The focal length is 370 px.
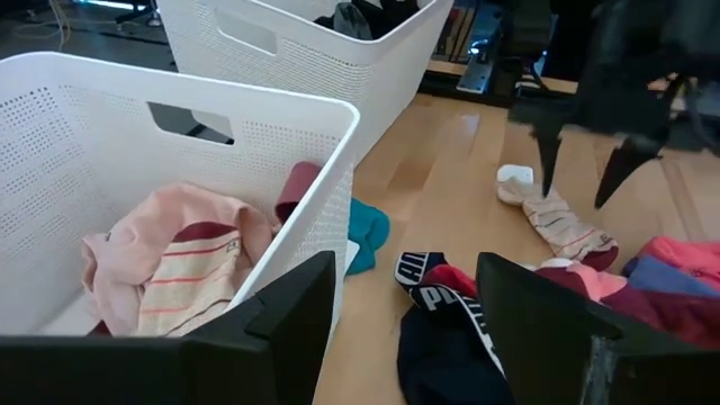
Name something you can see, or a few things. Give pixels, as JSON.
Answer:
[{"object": "white lettered band", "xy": [435, 297]}]

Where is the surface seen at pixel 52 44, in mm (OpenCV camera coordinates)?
(-2736, -1427, 3173)

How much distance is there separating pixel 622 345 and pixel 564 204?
1.494 ft

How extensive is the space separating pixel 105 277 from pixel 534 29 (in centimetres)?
66.4

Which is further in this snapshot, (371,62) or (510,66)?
(510,66)

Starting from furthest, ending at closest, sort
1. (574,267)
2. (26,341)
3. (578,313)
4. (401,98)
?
(401,98)
(574,267)
(578,313)
(26,341)

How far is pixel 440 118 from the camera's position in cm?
64.6

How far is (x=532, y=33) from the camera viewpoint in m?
0.589

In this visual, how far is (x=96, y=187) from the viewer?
359 millimetres

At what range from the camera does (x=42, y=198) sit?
0.315 meters

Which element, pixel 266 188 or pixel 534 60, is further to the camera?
pixel 534 60

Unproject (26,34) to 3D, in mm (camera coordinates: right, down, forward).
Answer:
(-3093, -1582, 3320)

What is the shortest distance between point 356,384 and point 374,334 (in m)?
0.049

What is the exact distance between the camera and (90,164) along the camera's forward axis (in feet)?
1.141

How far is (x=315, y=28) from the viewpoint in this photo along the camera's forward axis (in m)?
0.343

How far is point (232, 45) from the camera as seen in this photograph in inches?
16.04

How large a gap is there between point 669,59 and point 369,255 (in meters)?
0.321

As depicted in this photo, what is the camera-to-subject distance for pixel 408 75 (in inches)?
21.44
